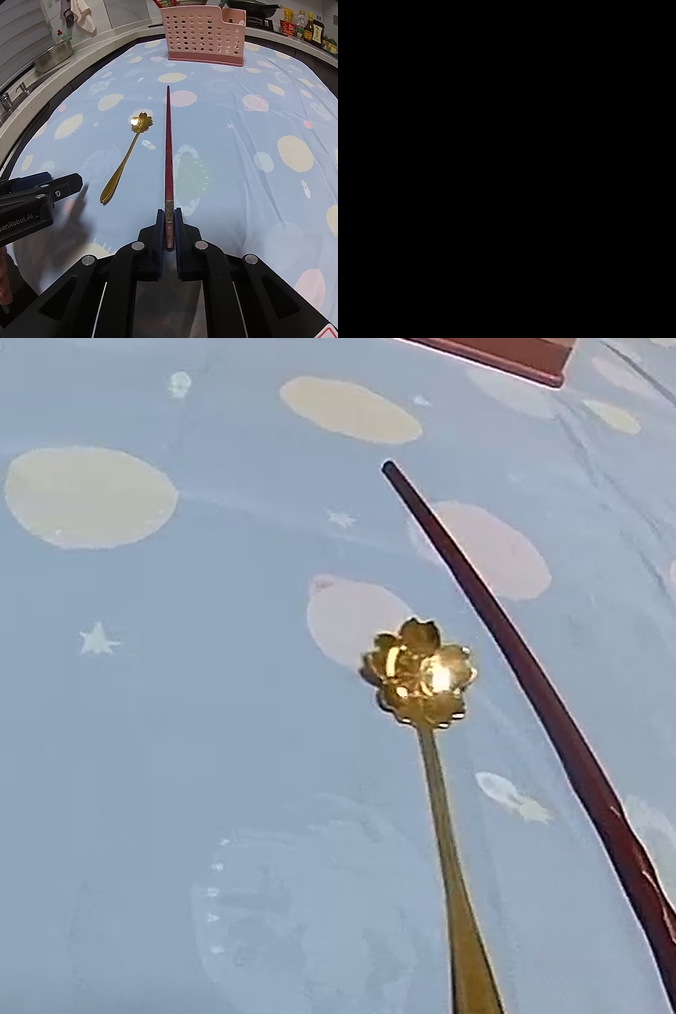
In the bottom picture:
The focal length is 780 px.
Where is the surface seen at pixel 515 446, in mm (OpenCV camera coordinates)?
(77, -96, 311)

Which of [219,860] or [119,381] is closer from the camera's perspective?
[219,860]

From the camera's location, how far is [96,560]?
0.19 metres

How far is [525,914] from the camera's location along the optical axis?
16.0cm

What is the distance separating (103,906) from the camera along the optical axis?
132 mm

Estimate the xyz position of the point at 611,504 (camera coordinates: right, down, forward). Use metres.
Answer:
(0.116, -0.074, 0.307)

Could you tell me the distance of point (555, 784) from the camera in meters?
0.19

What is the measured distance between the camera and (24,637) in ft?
0.55

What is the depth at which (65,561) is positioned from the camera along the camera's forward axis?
0.19m

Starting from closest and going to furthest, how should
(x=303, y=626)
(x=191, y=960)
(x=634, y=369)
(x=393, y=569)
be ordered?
(x=191, y=960) < (x=303, y=626) < (x=393, y=569) < (x=634, y=369)

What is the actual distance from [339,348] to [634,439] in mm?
159

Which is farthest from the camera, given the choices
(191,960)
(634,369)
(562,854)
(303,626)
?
(634,369)

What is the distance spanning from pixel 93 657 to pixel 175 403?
0.415 feet

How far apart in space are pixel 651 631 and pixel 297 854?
6.40 inches

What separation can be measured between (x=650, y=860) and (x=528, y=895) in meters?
0.04

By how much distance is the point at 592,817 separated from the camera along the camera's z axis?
18.6cm

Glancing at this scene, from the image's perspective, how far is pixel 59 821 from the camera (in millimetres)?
141

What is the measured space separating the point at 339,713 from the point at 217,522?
0.07 meters

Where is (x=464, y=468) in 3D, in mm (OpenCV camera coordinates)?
(49, -78, 281)

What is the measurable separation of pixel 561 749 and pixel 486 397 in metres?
0.20

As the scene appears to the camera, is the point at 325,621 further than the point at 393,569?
No

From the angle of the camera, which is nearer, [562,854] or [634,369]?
[562,854]

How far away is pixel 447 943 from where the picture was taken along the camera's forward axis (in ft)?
0.49
